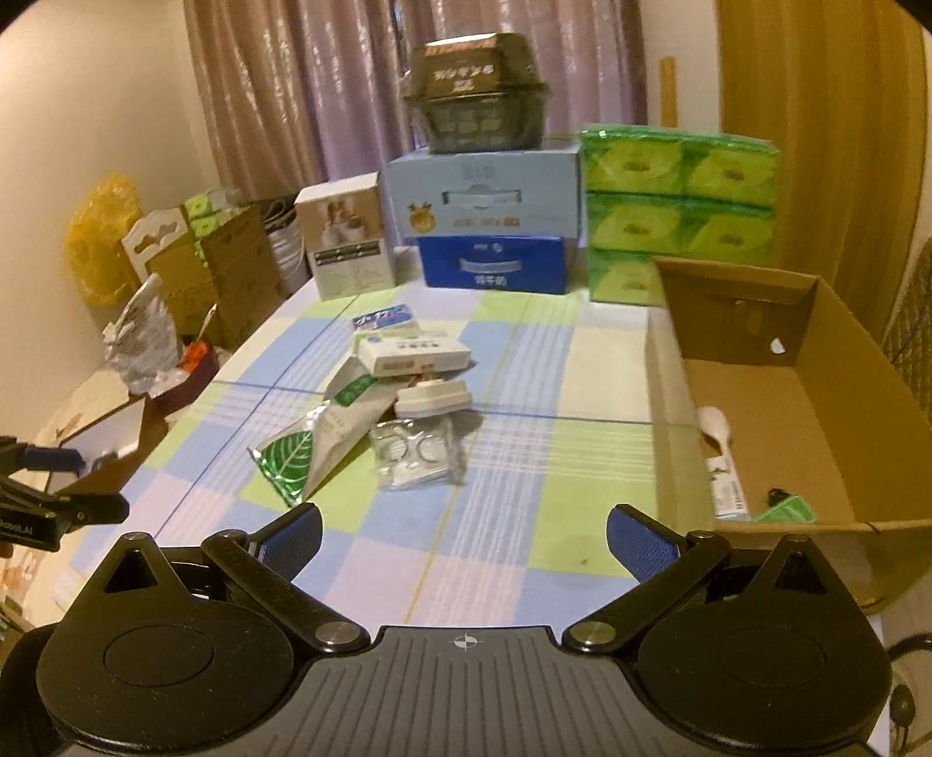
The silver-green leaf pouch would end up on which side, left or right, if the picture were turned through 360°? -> left
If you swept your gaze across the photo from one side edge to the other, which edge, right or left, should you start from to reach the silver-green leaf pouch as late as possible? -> right
